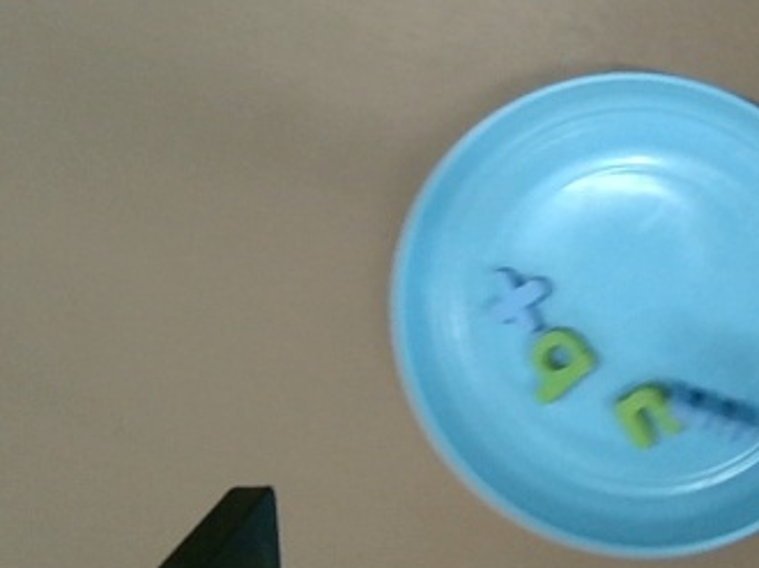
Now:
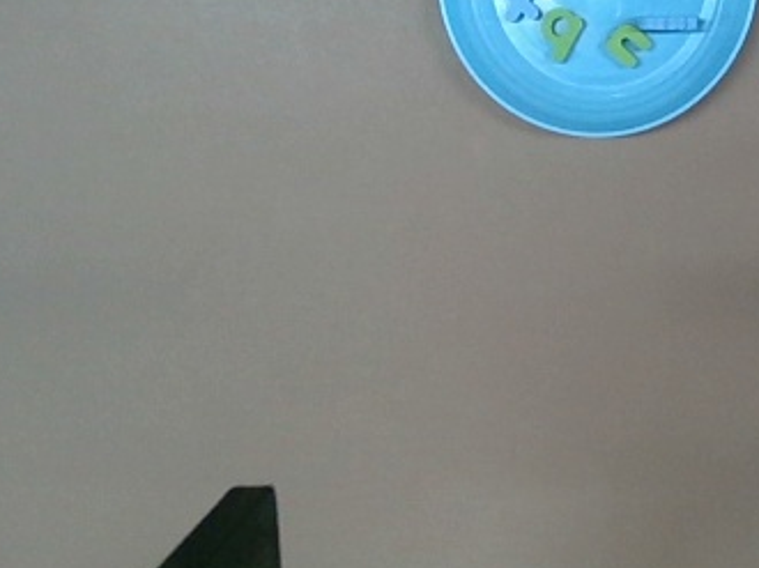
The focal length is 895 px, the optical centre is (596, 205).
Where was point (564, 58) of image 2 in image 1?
[551, 401]
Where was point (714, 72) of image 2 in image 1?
[757, 512]
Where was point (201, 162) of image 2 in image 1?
[49, 349]
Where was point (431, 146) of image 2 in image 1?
[341, 441]
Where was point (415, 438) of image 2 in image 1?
out of view
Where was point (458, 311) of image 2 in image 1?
out of view
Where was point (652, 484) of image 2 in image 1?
out of view
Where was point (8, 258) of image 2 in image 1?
out of view
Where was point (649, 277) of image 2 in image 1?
out of view
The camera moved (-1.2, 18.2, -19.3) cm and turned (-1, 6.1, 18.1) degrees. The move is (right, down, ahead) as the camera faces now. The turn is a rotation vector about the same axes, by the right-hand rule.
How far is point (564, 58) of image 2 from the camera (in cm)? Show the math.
Same point in image 1: (551, 401)
Lens distortion: small
Corrected for the turn = (551, 401) rotated by (1, -6.1, -18.1) degrees = (518, 406)
Shift in y = 406 - 58 = 348 px
Pixels from centre = 406 - 205 = 201 px
Depth = (focal length * move down - pixels from centre * move ahead) / shift = (895 * 18.2 - 201 * (-19.3)) / 348 = (16289 - (-3879.3)) / 348 = 20168.3 / 348 = 58.0 cm
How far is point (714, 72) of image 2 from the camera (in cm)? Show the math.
Same point in image 1: (757, 512)
Lens distortion: small
Corrected for the turn = (757, 512) rotated by (1, -6.1, -18.1) degrees = (744, 441)
Shift in y = 441 - 72 = 369 px
Pixels from centre = 441 - 205 = 236 px
Depth = (focal length * move down - pixels from centre * move ahead) / shift = (895 * 18.2 - 236 * (-19.3)) / 369 = (16289 - (-4554.8)) / 369 = 20843.8 / 369 = 56.5 cm
